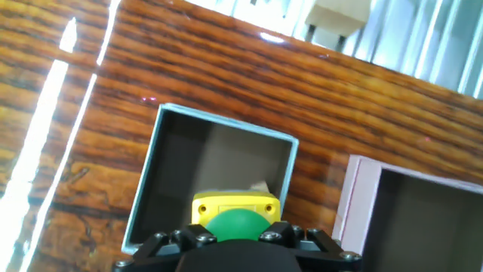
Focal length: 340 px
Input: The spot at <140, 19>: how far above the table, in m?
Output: approx. 0.000 meters
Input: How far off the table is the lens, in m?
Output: approx. 0.412 meters
